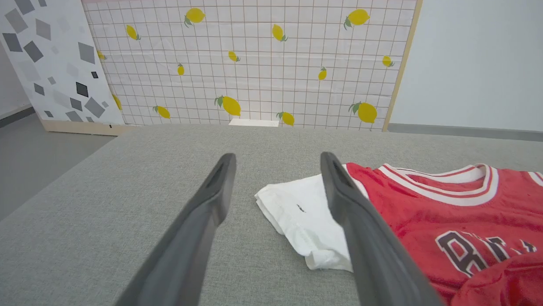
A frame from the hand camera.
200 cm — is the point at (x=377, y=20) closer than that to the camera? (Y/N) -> Y
